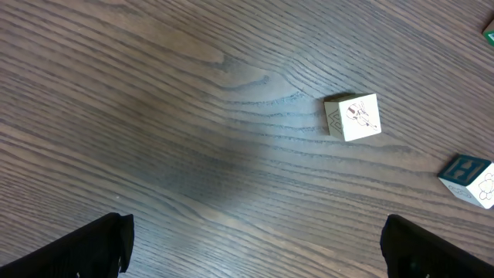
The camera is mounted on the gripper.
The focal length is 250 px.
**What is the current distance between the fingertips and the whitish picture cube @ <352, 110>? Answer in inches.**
5.3 inches.

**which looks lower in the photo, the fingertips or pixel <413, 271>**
Pixel <413, 271>.

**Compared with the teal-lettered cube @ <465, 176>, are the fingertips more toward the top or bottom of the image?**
Bottom.

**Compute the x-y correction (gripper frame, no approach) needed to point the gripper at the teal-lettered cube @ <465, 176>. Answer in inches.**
7.5 inches to the right / 2.0 inches down.

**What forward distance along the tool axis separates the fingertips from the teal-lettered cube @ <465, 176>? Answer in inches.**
4.3 inches.

